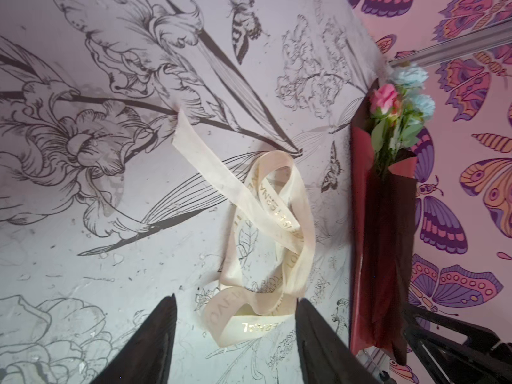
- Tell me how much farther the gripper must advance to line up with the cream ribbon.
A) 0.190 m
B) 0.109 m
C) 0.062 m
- C
